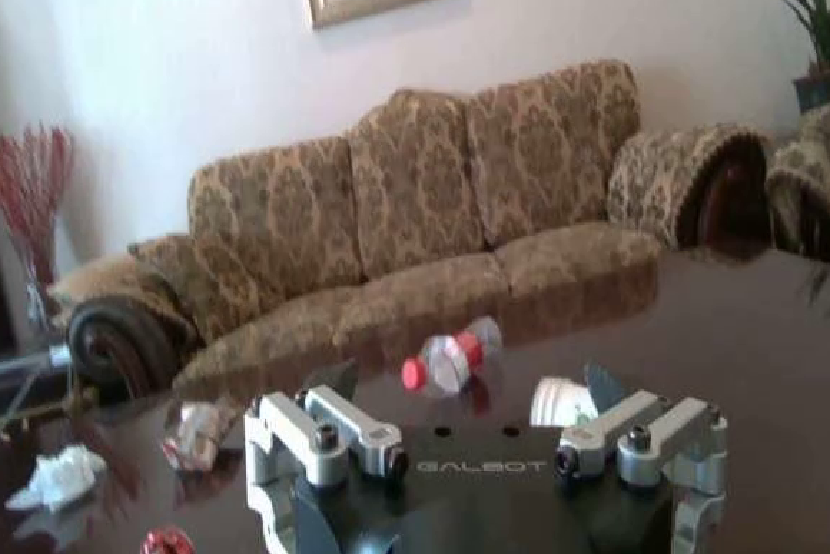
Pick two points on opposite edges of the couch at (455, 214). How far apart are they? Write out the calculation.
Actual size: about 259.8 cm
Edge pixels: (56, 297), (762, 151)
Apparent size = sqrt((762 - 56)^2 + (297 - 151)^2) = 721 px
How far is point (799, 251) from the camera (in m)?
1.326
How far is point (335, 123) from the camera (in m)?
2.295
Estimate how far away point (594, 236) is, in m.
1.581
